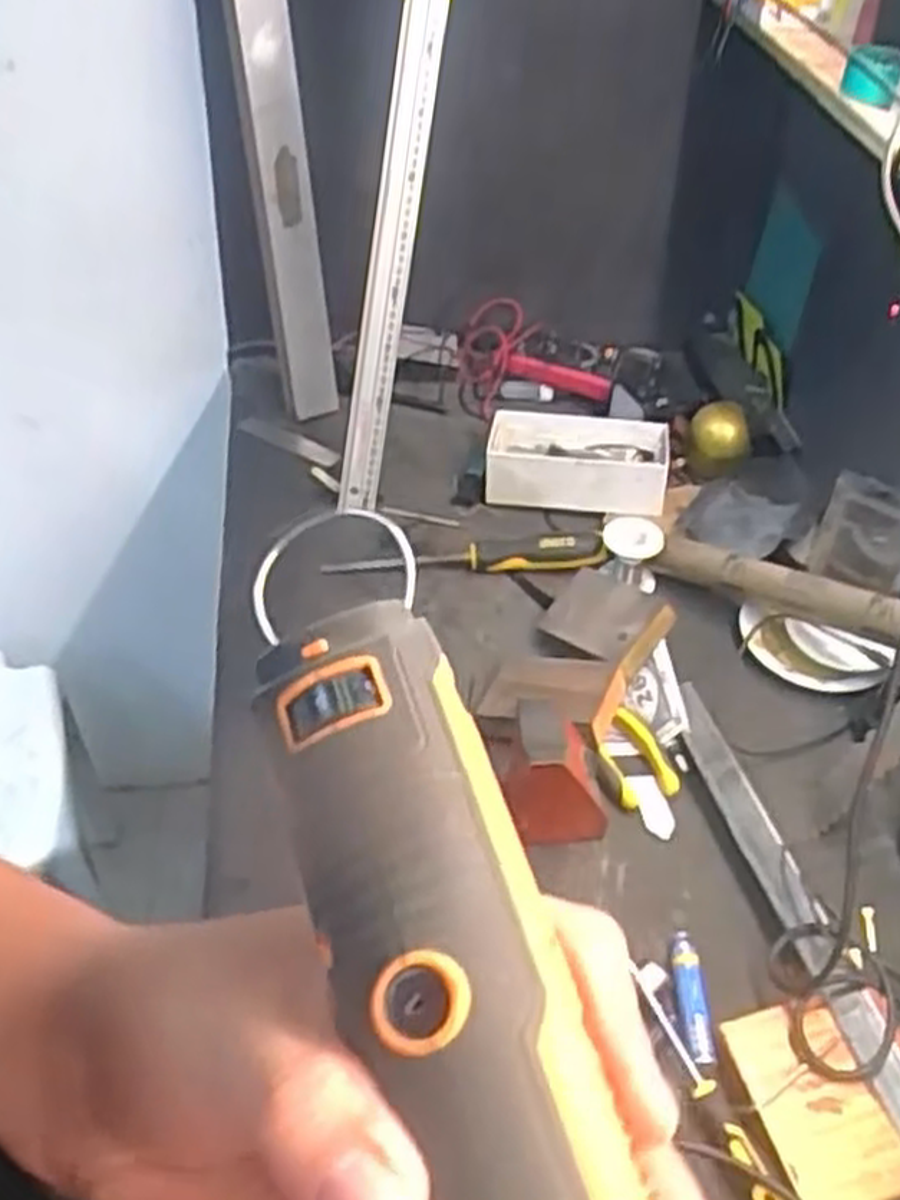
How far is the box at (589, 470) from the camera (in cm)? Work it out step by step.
Edges: (484, 457), (669, 474)
True size ≈ 18.6 cm
Size in the image = √((669 - 484)² + (474 - 457)²) = 186 px
Focal length ≈ 1100 px
Distance from the camera = focal length × true size / size in the image = 1100 × 18.6 / 186 = 110.0 cm
